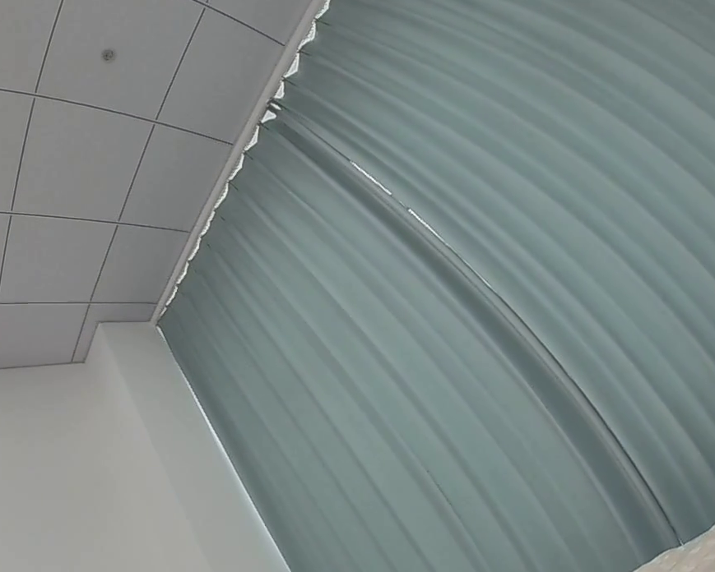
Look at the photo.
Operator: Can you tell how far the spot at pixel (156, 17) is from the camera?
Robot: 1620 mm.
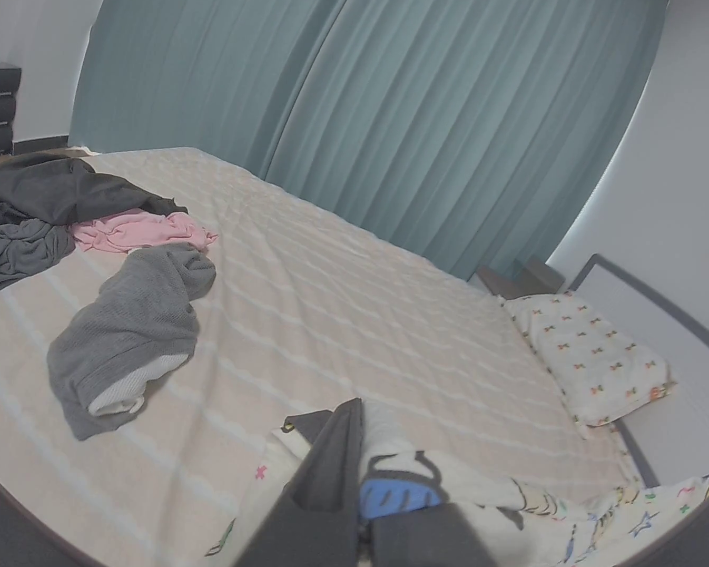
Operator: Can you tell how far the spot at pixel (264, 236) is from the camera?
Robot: 696 mm.
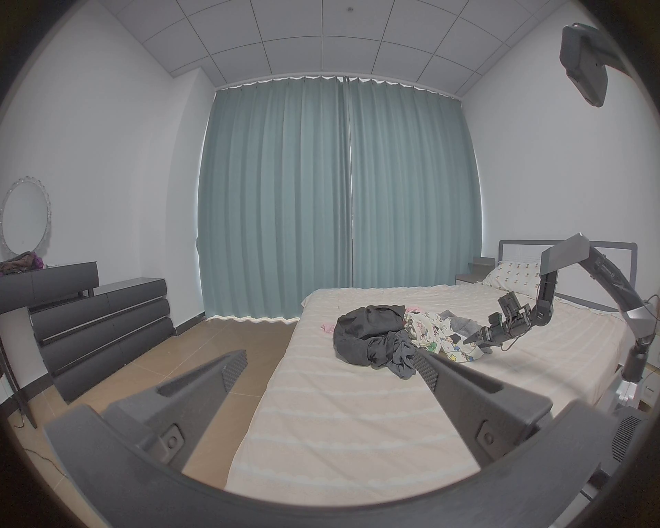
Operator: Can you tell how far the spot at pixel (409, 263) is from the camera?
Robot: 1792 mm.
